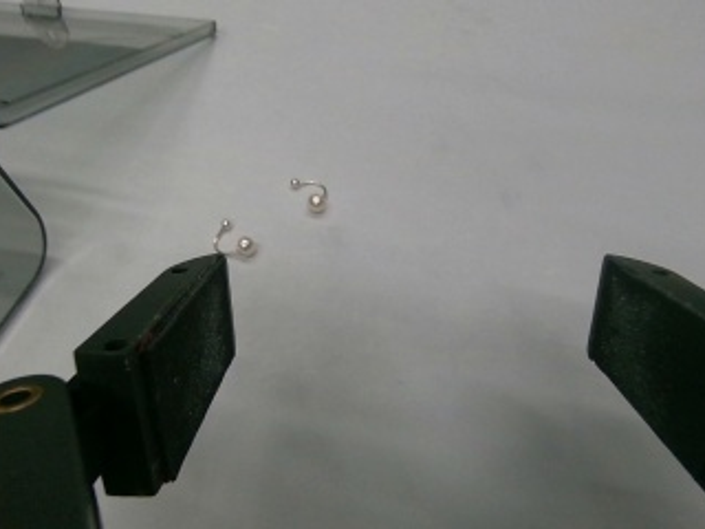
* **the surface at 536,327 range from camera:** 126mm.
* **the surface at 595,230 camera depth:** 144mm.
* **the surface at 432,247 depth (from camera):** 143mm.
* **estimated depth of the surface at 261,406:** 117mm.
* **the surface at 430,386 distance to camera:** 118mm.
